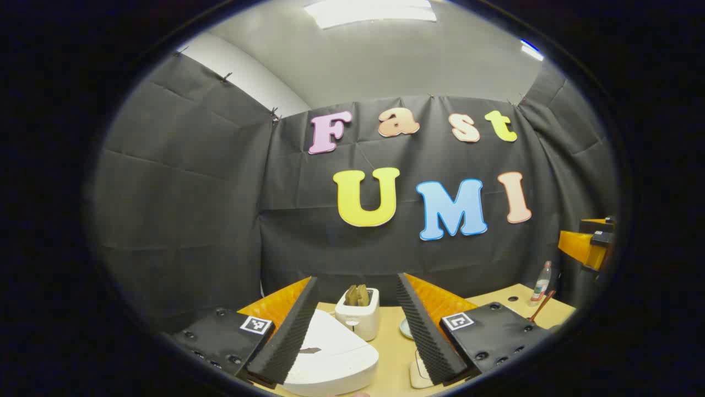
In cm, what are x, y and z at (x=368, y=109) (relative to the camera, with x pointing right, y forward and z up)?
(9.8, 105.7, 70.5)

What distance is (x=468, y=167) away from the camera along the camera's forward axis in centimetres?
73.7

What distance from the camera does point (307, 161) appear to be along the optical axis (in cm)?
108.0

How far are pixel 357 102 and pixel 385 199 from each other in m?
0.86

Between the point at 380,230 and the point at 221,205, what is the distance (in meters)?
0.89

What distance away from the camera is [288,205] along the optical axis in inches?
40.62

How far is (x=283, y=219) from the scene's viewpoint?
1.02m

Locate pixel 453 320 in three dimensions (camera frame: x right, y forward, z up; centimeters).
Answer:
(5.1, 5.8, -6.9)

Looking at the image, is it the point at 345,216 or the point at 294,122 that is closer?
the point at 345,216

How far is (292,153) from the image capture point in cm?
114.2

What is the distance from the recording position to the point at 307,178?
1.04 meters

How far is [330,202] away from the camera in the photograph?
0.95 m

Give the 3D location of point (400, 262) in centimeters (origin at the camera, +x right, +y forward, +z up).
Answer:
(22.3, 77.2, -33.9)

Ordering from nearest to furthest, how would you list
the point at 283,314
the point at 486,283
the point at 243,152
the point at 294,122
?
the point at 283,314
the point at 486,283
the point at 243,152
the point at 294,122

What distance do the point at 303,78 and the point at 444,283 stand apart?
124.37 inches

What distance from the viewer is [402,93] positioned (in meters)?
2.16

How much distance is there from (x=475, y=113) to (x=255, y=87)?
7.727 ft

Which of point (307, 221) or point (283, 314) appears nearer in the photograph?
point (283, 314)

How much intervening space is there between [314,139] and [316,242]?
29.82 inches

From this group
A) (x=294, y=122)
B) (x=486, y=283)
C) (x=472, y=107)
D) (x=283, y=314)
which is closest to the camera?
(x=283, y=314)

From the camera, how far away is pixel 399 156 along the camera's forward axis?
35.12 inches

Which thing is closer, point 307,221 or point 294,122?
point 307,221

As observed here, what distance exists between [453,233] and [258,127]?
150.0cm
